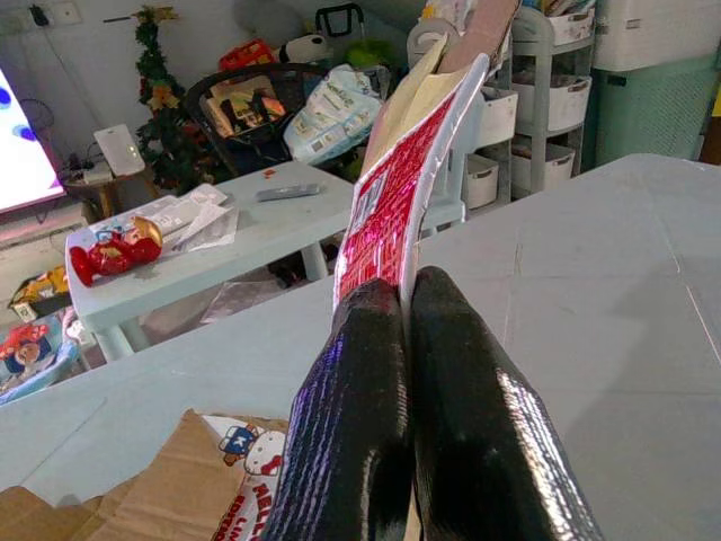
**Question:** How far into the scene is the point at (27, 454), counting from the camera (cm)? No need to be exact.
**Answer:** The depth is 24 cm.

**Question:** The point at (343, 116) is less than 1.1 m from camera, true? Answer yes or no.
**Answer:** no

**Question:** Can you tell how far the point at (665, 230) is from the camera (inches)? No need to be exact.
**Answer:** Roughly 14 in from the viewpoint.

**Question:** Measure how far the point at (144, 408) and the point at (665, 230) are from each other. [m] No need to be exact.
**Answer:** I'd say 0.39 m.

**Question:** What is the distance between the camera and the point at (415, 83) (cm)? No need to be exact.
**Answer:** Estimated at 16 cm.

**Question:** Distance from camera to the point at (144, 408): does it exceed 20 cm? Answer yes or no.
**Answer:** yes

